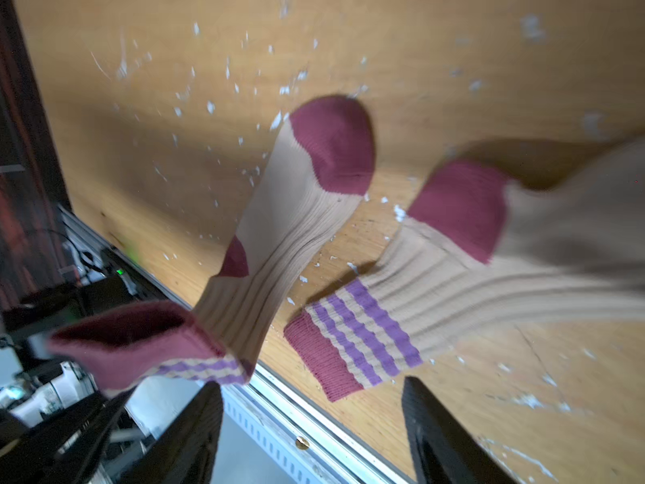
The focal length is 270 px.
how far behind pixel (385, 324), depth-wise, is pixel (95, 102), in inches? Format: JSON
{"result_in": 5.2}
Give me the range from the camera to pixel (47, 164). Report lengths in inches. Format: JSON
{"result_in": 19.4}
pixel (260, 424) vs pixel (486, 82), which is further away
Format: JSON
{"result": "pixel (260, 424)"}
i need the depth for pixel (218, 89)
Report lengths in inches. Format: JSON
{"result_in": 8.1}
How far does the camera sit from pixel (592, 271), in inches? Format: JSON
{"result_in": 4.9}
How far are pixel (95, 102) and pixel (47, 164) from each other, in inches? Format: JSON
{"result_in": 12.3}
